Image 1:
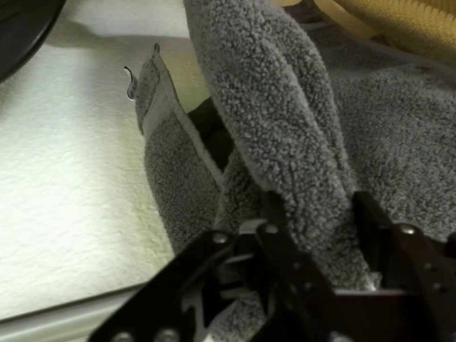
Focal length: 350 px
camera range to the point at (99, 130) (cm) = 41.2
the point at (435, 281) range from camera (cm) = 8.7
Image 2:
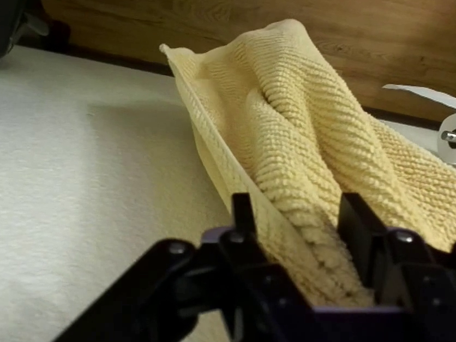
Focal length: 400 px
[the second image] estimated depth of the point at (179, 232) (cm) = 37.2
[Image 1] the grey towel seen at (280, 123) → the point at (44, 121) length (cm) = 36.0
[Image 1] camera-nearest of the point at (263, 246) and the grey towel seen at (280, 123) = point at (263, 246)
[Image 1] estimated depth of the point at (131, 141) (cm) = 39.8
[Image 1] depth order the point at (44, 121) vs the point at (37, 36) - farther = point at (44, 121)
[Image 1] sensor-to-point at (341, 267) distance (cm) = 15.2
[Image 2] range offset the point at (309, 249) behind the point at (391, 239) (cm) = 3.8
